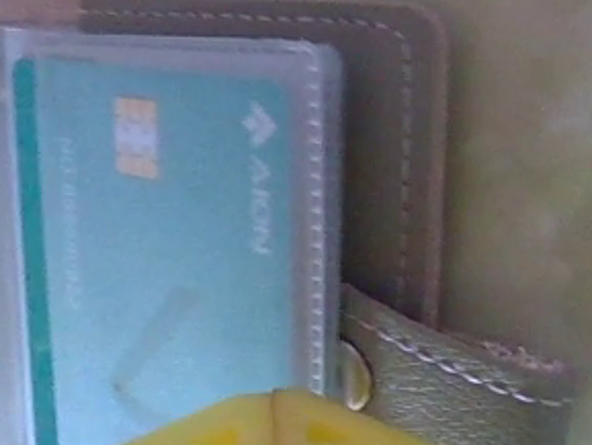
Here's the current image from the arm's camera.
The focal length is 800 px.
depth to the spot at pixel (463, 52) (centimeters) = 9.5
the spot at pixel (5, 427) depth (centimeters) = 14.3
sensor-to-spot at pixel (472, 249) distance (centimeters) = 10.0
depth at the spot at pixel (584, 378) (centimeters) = 9.7
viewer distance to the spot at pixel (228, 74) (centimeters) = 9.7
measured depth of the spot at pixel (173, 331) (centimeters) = 11.3
